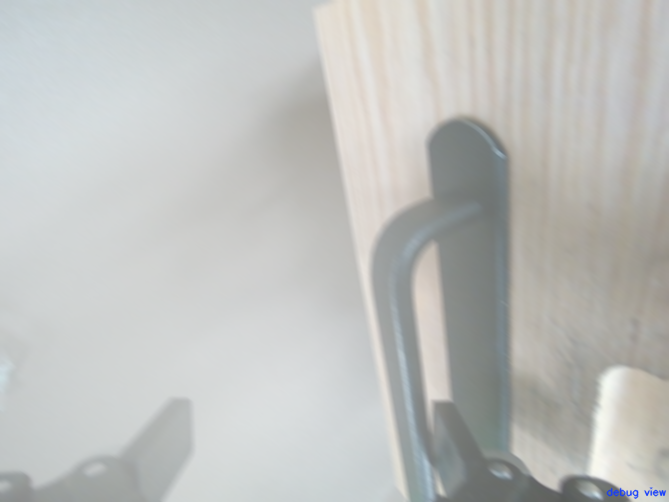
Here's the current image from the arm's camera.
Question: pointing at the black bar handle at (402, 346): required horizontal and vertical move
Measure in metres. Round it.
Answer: Right: 0.03 metres, up: 0.03 metres

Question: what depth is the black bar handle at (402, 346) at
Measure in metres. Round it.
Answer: About 0.13 metres

